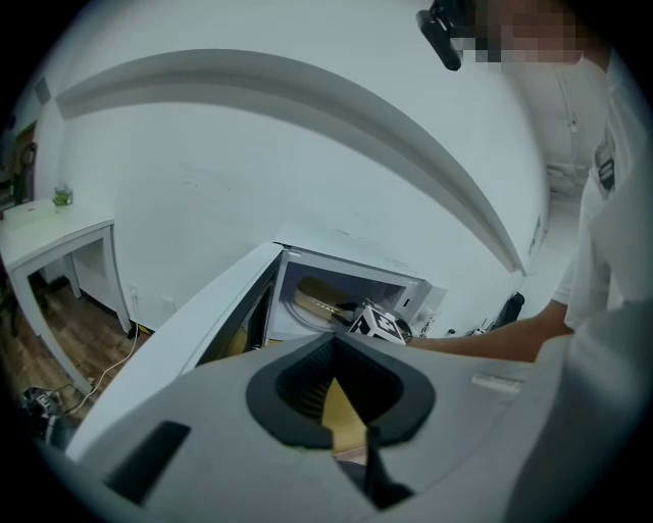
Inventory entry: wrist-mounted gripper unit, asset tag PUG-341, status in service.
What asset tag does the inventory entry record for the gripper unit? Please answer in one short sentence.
The recorded asset tag is PUG-341.
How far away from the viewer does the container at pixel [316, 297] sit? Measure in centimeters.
That's 41.2 centimeters.
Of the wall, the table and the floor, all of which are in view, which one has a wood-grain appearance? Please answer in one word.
Floor
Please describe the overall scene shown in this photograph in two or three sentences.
The wide-angle view shows a white-walled room in which a person in white clothing reaches towards an open microwave with a tan, rounded object inside. A dark, ribbed gripper part appears in the foreground. A white table carrying a small green plant stands to the left, above a brown floor with cables on it.
